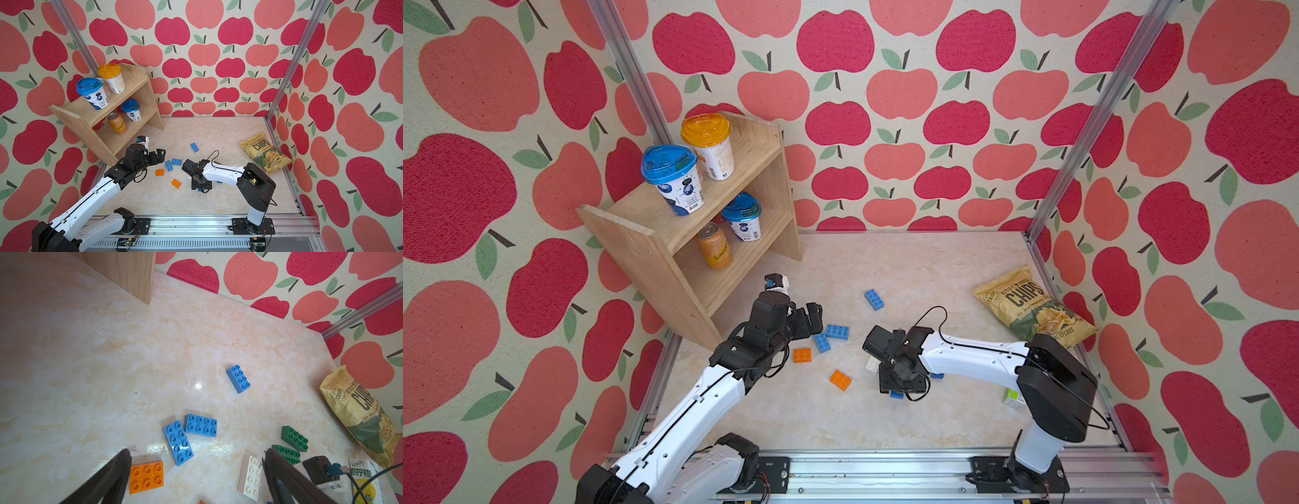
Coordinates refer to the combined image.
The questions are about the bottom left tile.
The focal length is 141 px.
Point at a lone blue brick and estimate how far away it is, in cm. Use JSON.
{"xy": [238, 378], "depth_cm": 35.5}
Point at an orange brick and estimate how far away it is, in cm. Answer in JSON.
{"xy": [146, 477], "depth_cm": 21.3}
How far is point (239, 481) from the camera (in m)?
0.28
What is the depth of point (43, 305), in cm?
26.6
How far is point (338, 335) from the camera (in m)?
0.68
